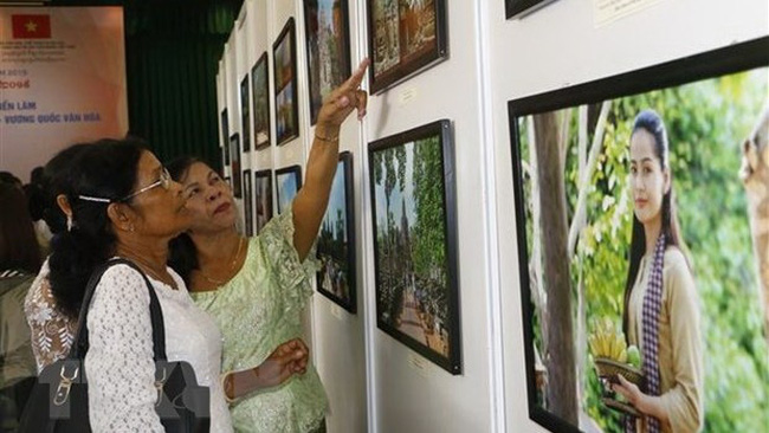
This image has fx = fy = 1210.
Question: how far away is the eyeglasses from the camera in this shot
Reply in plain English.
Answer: The distance between the lens and the eyeglasses is 2.19 metres.

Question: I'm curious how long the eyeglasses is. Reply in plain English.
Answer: Physically, the eyeglasses is about 0.17 metres in length.

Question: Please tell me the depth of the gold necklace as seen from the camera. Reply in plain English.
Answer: The gold necklace is at a depth of 2.74 metres.

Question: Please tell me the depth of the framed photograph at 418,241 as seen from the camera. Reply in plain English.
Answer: The framed photograph at 418,241 lies at roughly 2.34 metres from the camera.

